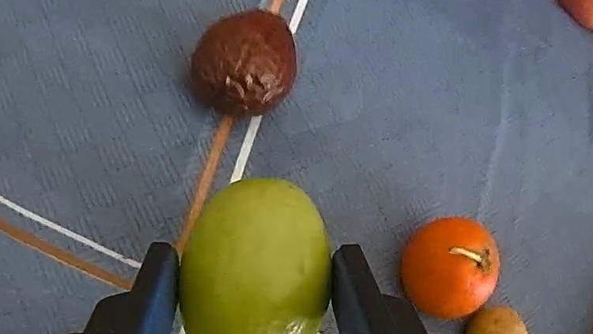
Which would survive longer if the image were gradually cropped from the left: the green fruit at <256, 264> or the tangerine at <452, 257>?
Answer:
the tangerine
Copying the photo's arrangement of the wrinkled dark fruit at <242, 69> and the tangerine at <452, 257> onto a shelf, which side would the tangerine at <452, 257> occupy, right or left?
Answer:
right
